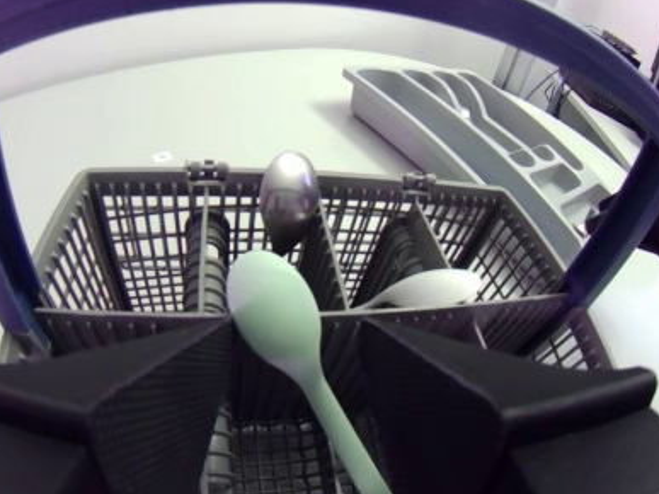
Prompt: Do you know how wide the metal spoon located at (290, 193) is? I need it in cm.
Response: About 2.6cm

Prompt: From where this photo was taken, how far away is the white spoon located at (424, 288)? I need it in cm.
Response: About 15.0cm

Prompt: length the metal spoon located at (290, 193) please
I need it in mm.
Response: About 45mm

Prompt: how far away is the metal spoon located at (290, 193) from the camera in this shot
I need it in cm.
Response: About 16.4cm

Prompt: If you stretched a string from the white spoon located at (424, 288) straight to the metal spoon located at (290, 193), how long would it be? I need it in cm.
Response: About 6.9cm

